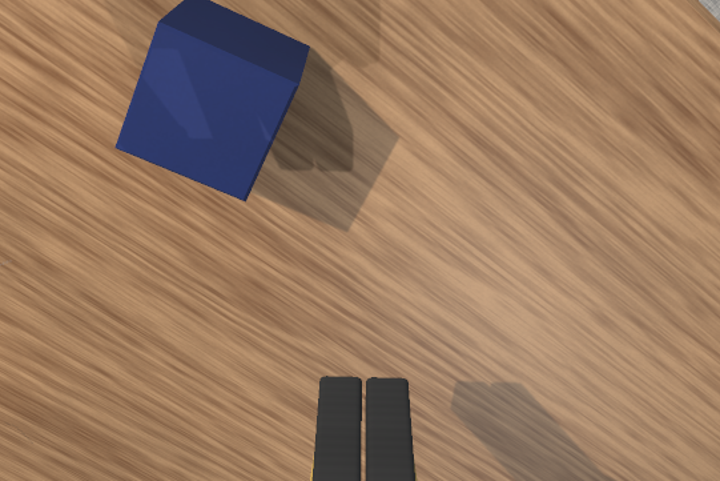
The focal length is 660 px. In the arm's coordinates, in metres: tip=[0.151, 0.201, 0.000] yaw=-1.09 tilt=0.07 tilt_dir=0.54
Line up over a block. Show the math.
Block: at (212, 95)
Spot straight below the gripper: (364, 272)
Error right in the picture ≈ -0.033 m
Error up in the picture ≈ 0.064 m
Picture right, in the arm's axes = (cos(yaw), sin(yaw)) = (cos(-1.09), sin(-1.09)) = (0.462, -0.887)
Picture up, in the arm's axes = (-sin(yaw), cos(yaw)) = (0.887, 0.462)
Move = error right × picture right + error up × picture up = -0.033 × (0.462, -0.887) + 0.064 × (0.887, 0.462) = (0.042, 0.059) m
Goal = tip + move = (0.151, 0.201) + (0.042, 0.059) = (0.193, 0.260) m
Distance to move = √(0.042² + 0.059²) = 0.072 m
Lined up before the move (within 0.02 m)? 0.072 ≥ 0.02, so no
